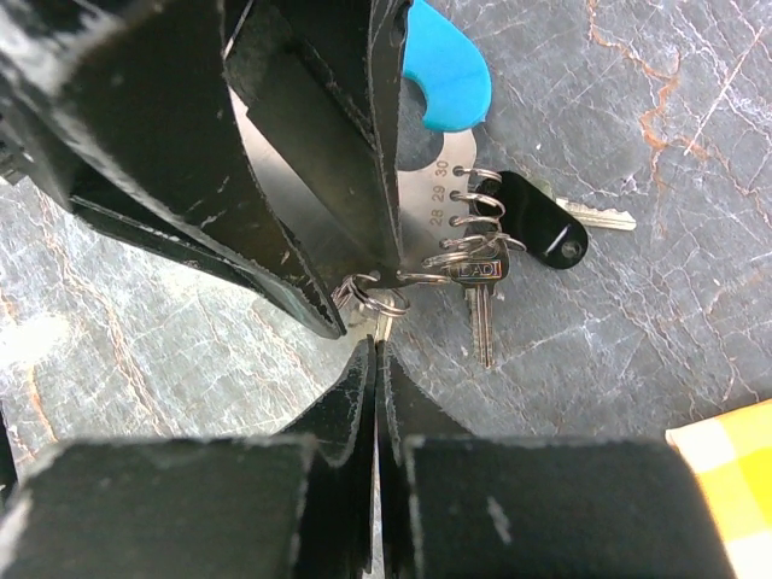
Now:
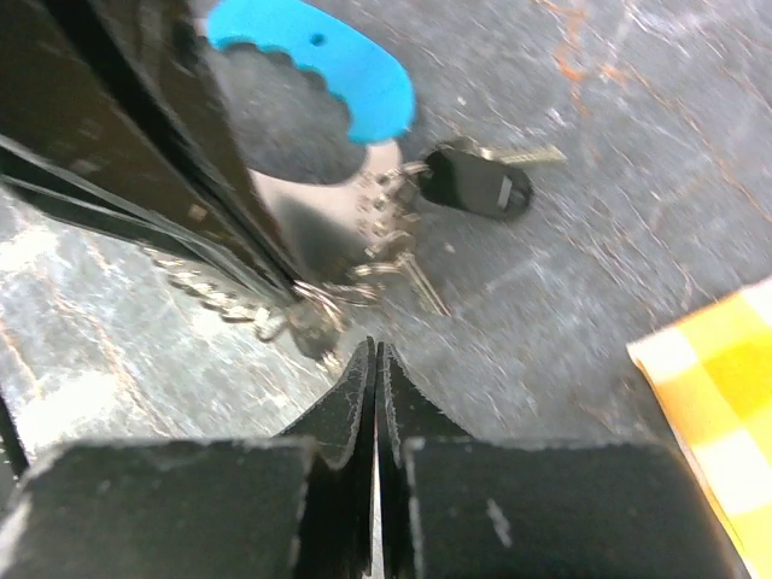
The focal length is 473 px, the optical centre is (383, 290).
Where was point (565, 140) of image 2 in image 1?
[636, 208]
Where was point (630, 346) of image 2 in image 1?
[668, 431]
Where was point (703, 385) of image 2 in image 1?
[736, 482]
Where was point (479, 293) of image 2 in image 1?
[523, 348]
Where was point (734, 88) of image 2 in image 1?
out of view
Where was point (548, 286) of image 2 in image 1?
[594, 353]
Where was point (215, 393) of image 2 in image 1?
[228, 404]
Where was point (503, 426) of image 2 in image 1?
hidden
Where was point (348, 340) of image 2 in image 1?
hidden
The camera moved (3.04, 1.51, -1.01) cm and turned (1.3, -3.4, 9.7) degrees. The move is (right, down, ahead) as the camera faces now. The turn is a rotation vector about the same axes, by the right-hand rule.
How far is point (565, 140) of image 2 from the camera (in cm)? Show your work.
Same point in image 1: (636, 208)
Lens distortion: small
Corrected for the turn = (636, 208) rotated by (-1.3, 3.4, -9.7) degrees = (655, 171)
Disparity in x = 655 - 565 = 90 px
Pixels from centre = 655 - 383 = 272 px
Depth = (focal length × move right - pixels from centre × move ahead) / disparity = (473 × 3.04 - 272 × (-1.01)) / 90 = (1437.92 - (-274.72)) / 90 = 1712.64 / 90 = 19.0 cm
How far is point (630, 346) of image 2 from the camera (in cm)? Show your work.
Same point in image 1: (668, 431)
Lens distortion: small
Corrected for the turn = (668, 431) rotated by (-1.3, 3.4, -9.7) degrees = (731, 394)
Disparity in x = 731 - 630 = 101 px
Pixels from centre = 731 - 383 = 348 px
Depth = (focal length × move right - pixels from centre × move ahead) / disparity = (473 × 3.04 - 348 × (-1.01)) / 101 = (1437.92 - (-351.48)) / 101 = 1789.4 / 101 = 17.7 cm
